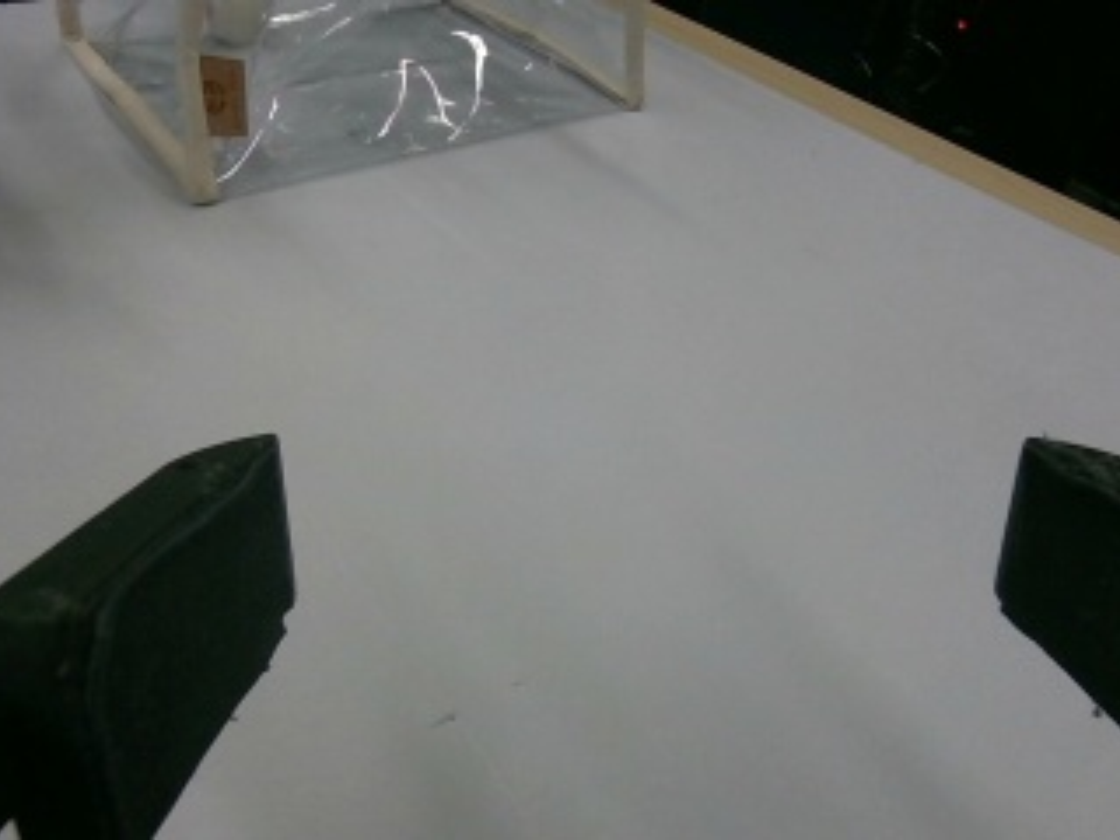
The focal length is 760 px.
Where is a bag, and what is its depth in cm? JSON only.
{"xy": [365, 68], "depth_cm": 44.4}
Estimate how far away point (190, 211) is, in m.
0.318
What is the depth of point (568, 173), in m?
0.374
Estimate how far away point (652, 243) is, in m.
0.333
